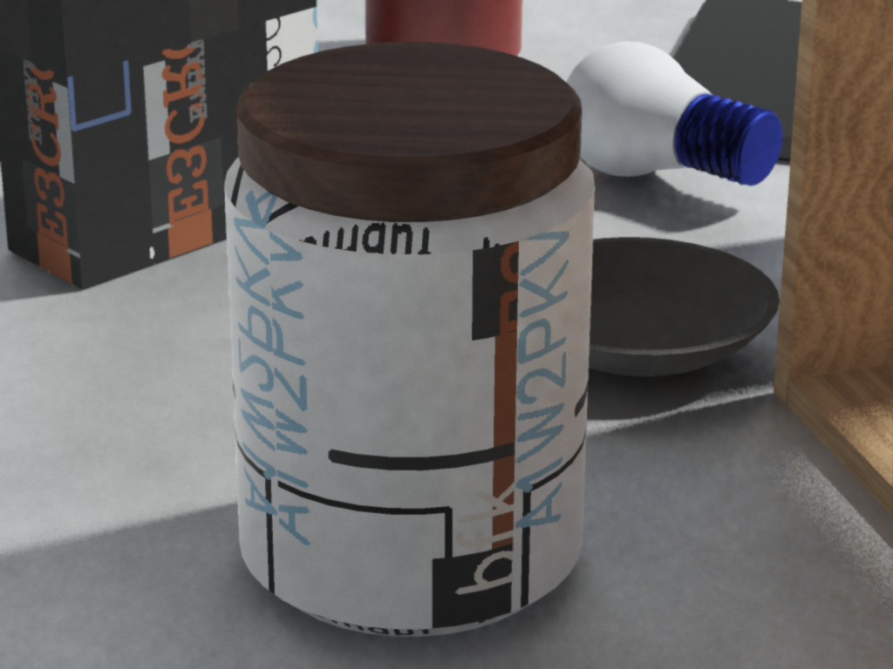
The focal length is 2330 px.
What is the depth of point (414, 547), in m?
0.52
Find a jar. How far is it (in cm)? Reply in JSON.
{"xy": [410, 334], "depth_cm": 50.0}
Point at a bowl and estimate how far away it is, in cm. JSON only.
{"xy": [671, 306], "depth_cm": 69.1}
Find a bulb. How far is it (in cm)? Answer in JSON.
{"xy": [667, 119], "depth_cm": 76.0}
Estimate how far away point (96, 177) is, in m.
0.70
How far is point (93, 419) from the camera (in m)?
0.64
